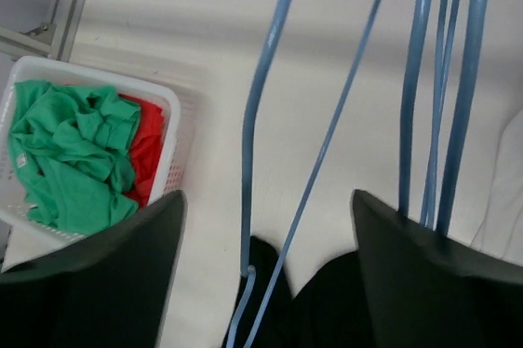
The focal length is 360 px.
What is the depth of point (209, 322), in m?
0.546
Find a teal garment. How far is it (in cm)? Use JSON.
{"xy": [71, 134], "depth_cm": 51.0}
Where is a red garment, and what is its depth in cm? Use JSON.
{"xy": [145, 147], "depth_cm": 56.6}
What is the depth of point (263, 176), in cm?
53.5
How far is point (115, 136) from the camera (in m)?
0.537
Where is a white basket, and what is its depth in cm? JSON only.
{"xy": [3, 192], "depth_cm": 61.0}
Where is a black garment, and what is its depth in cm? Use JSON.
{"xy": [317, 334], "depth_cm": 47.2}
